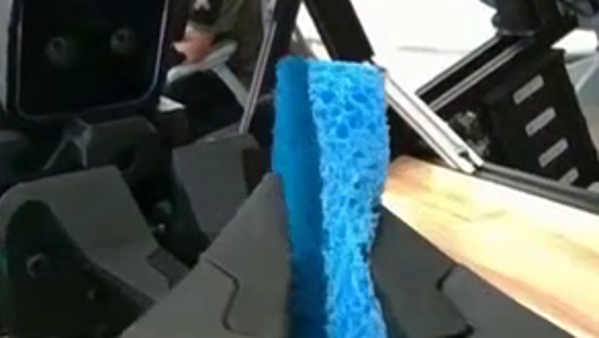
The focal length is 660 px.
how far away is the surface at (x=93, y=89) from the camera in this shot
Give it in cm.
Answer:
18.9
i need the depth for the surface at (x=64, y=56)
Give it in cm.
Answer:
17.8
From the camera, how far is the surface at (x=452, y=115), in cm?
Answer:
75.9
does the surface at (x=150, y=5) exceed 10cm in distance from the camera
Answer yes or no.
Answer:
yes
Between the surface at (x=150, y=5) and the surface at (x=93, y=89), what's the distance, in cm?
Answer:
3.0
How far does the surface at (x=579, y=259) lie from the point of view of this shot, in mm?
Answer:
484
